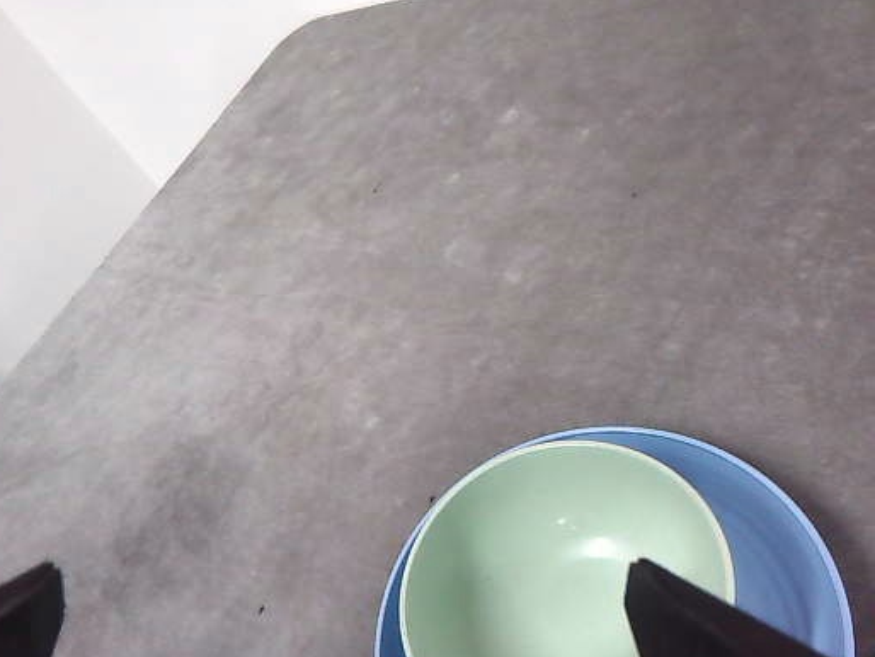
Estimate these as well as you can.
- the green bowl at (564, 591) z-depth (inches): 14
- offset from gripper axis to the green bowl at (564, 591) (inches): right 4 and down 6
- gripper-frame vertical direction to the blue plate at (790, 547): down
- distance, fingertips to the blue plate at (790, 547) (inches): 11
